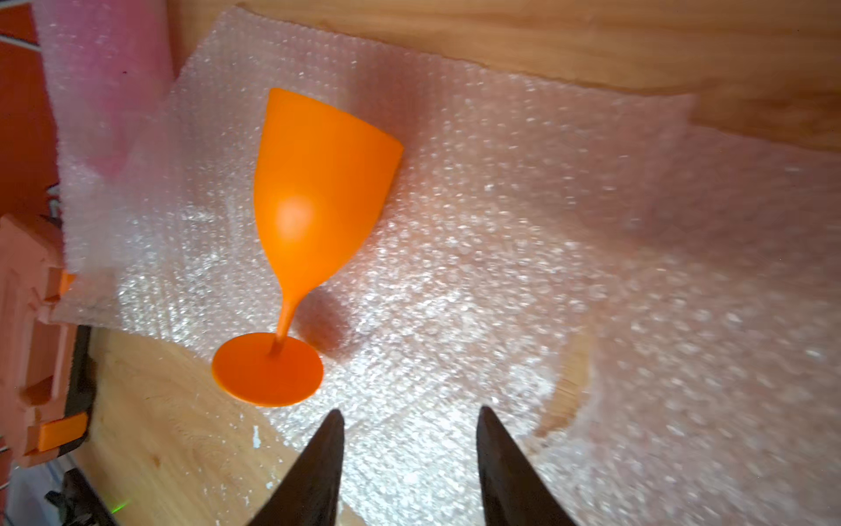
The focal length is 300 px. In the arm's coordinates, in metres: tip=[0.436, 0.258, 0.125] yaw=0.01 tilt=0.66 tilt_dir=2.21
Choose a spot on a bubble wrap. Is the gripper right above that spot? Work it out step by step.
Bubble wrap: pixel (574, 216)
Spot straight below the gripper: (482, 354)
Offset right in the picture ≈ 0.054 m
Offset up in the picture ≈ 0.078 m
Picture right, in the arm's axes = (cos(yaw), sin(yaw)) = (cos(0.01), sin(0.01)) = (1.000, 0.010)
Picture up, in the arm's axes = (-sin(yaw), cos(yaw)) = (-0.010, 1.000)
Move = offset right × picture right + offset up × picture up = 0.054 × (1.000, 0.010) + 0.078 × (-0.010, 1.000) = (0.053, 0.079) m
New position = tip + move = (0.436, 0.258) + (0.053, 0.079) = (0.489, 0.337) m
Distance to move = √(0.053² + 0.079²) = 0.095 m
Lined up (within 0.02 m)? 0.095 ≥ 0.02, so no
